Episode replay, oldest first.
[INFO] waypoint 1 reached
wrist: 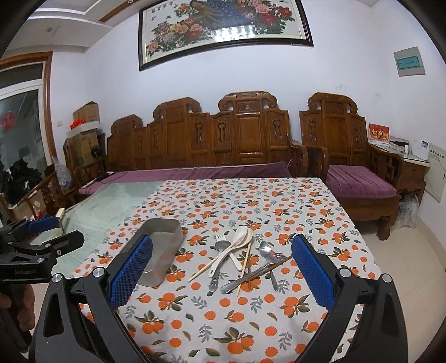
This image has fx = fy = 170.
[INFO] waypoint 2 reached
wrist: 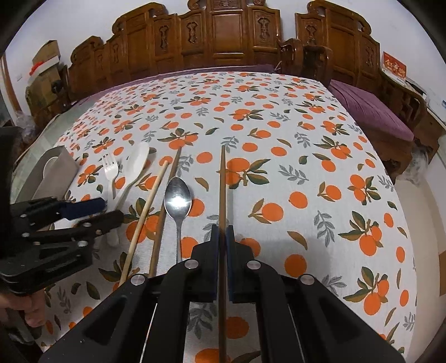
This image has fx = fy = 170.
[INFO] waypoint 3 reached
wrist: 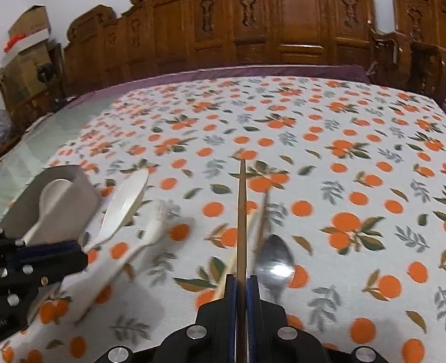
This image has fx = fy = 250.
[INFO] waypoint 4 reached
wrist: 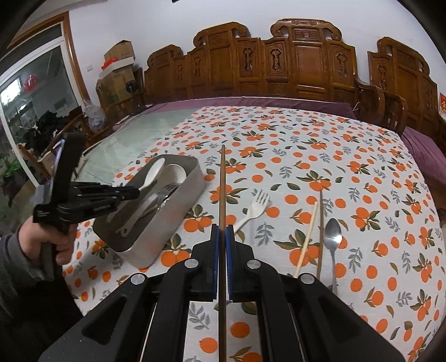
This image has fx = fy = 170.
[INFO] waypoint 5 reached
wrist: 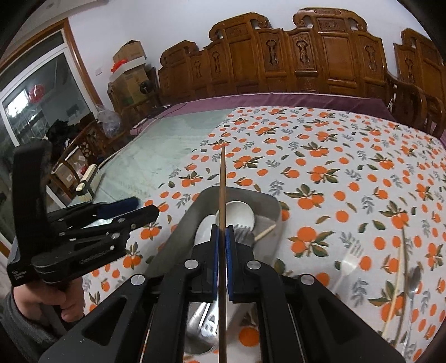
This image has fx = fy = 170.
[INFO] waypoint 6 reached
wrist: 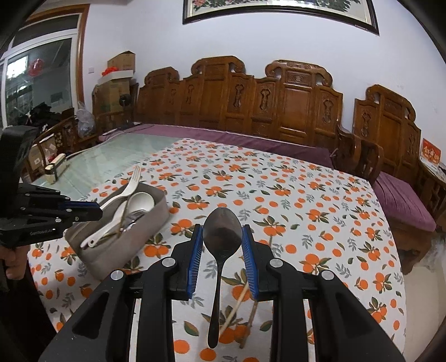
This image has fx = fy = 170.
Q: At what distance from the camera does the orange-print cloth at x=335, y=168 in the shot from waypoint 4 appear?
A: From where the picture was taken, the orange-print cloth at x=335, y=168 in the shot from waypoint 4 is about 296 mm away.
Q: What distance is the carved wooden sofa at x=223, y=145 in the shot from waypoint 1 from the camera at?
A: The carved wooden sofa at x=223, y=145 in the shot from waypoint 1 lies at roughly 1492 mm from the camera.
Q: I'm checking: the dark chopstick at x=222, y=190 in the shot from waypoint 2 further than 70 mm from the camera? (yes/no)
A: Yes.
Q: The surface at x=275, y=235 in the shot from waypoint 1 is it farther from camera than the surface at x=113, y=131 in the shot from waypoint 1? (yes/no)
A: No.
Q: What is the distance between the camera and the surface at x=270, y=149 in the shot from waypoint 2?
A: From the lens, the surface at x=270, y=149 in the shot from waypoint 2 is about 219 mm away.
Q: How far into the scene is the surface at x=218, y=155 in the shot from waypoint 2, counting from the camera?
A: The distance from the camera to the surface at x=218, y=155 in the shot from waypoint 2 is 218 mm.
